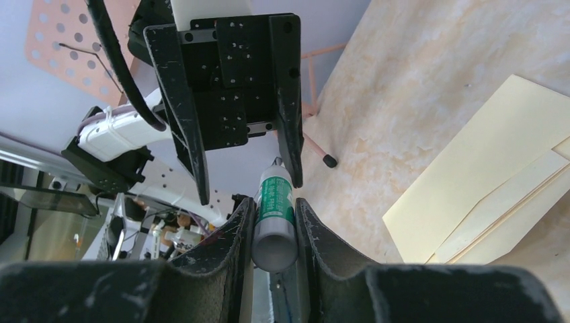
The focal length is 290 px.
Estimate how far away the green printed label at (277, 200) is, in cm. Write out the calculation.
Actual size: about 1.6 cm
Edges: (260, 199), (292, 201)
Apparent size = sqrt((292 - 260)^2 + (201 - 199)^2) = 32 px
Depth = focal length * actual size / apparent size = 290 * 1.6 / 32 = 14.5 cm
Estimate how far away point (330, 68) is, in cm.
79.0
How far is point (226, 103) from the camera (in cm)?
23.2
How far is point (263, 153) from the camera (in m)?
0.941
